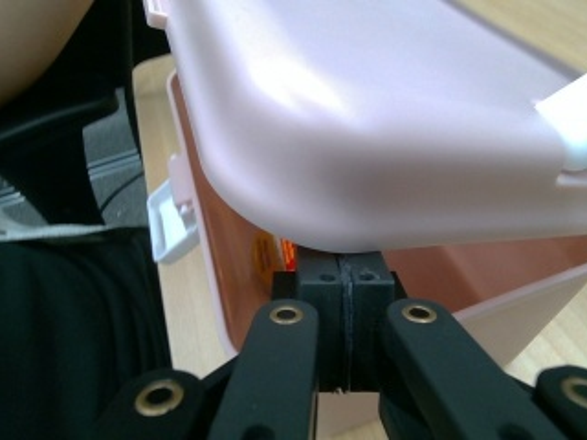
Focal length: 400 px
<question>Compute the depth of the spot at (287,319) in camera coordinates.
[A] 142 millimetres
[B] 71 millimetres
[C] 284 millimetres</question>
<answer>B</answer>
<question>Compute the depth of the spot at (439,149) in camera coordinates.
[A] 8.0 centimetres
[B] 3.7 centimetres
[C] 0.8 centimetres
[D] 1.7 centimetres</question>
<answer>A</answer>
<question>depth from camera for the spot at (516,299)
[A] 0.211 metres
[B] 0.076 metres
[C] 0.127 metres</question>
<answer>C</answer>
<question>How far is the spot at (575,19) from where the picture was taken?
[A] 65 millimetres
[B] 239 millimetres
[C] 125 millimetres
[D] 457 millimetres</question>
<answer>D</answer>
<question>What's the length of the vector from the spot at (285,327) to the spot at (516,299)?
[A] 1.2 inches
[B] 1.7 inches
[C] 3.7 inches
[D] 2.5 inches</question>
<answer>C</answer>
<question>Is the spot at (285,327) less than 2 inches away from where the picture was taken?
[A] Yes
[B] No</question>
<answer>B</answer>
